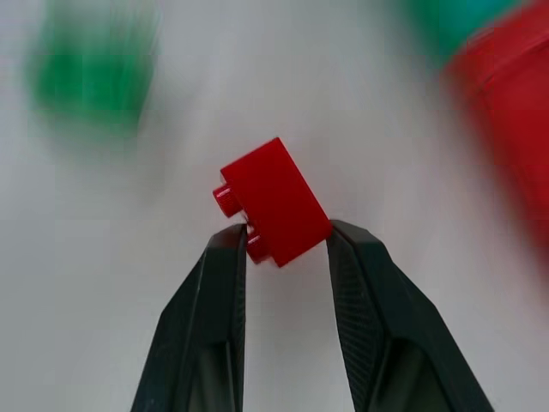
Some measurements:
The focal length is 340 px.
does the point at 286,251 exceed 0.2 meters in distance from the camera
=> no
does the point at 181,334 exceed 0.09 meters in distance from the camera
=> no
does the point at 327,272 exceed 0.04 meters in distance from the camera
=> yes
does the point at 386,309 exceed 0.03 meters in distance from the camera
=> yes
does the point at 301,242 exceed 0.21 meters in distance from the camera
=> no
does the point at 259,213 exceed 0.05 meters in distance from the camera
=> yes
